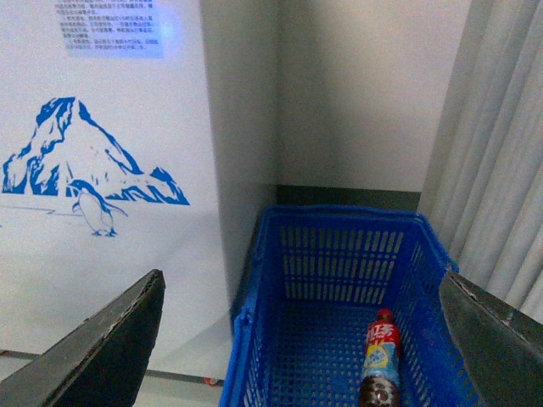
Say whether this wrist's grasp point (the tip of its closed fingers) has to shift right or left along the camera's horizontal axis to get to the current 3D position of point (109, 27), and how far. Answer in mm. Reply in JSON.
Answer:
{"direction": "left", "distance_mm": 147}

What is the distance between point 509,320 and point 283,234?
2.072 feet

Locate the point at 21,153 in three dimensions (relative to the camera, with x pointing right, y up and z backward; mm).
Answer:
(-269, 58, -360)

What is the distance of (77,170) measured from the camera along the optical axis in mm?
366

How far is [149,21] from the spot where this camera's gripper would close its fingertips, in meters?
0.28

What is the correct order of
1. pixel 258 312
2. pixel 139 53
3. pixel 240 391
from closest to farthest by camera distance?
pixel 139 53, pixel 240 391, pixel 258 312

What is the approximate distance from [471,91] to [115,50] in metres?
0.63

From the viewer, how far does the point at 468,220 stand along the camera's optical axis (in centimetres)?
69.0

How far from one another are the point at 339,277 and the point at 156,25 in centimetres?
61.7

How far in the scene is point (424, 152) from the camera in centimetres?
78.1

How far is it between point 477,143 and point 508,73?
13.5 cm

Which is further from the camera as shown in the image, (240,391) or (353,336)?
(353,336)

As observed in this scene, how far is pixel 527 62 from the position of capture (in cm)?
50.4

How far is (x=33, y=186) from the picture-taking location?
0.38m

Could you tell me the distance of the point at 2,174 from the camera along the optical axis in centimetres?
37.6

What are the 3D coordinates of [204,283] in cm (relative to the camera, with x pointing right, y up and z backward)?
(-9.0, -10.1, -44.7)

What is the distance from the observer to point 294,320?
0.75 m

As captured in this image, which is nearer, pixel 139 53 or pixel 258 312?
pixel 139 53

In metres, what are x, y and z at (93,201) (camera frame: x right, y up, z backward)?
(-0.205, 0.007, -0.387)

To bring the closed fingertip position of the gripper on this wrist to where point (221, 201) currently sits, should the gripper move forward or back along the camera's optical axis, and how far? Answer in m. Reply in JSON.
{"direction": "forward", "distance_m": 0.285}

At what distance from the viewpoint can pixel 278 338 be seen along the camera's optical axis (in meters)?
0.72

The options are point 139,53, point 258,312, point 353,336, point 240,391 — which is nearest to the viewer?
point 139,53

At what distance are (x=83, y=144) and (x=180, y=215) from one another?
0.12 metres

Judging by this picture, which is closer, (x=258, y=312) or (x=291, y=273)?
(x=258, y=312)

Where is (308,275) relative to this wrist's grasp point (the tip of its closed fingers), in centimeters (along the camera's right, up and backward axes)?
(7.4, -13.2, -66.0)

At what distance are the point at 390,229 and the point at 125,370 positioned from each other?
0.64 metres

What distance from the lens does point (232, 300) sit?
1.561 ft
